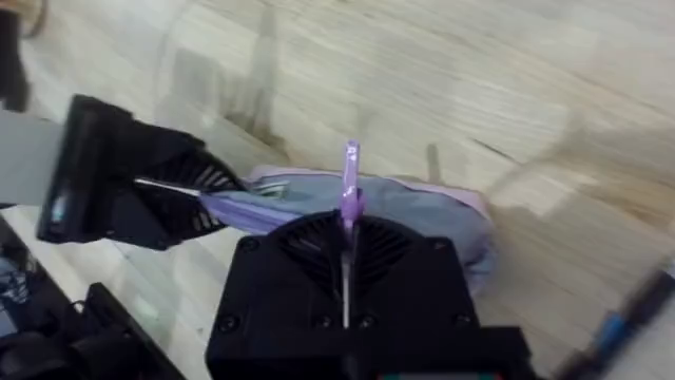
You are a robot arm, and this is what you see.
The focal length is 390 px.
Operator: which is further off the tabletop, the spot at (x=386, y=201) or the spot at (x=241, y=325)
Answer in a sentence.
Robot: It's the spot at (x=241, y=325).
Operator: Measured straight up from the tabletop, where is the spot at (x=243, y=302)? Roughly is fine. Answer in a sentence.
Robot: Its height is 9 in.
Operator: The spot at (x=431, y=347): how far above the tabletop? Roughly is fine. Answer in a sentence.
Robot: It's 9 in up.
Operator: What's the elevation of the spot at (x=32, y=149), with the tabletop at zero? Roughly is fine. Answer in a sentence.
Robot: Its height is 7 in.
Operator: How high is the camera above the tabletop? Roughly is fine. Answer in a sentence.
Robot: It's 12 in up.
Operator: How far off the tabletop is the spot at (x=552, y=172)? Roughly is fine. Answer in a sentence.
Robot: It's 0 in up.
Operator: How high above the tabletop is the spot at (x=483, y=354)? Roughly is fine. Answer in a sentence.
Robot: Its height is 8 in.
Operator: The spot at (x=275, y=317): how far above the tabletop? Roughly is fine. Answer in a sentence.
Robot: Its height is 9 in.
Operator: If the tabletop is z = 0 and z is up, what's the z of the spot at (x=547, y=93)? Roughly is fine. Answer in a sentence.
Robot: Its height is 0 in.
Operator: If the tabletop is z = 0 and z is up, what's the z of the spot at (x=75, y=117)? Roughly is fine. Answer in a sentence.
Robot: Its height is 6 in.
